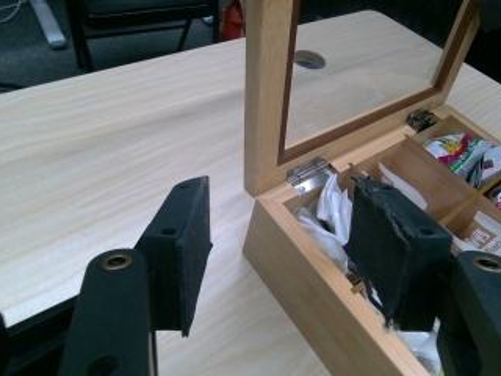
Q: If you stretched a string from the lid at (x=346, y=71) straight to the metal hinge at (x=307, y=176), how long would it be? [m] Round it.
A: About 0.08 m apart.
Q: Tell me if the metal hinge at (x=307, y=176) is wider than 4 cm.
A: no
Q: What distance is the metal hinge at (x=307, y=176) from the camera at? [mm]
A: 239 mm or so.
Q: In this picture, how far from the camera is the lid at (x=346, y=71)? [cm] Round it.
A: I'd say 23 cm.
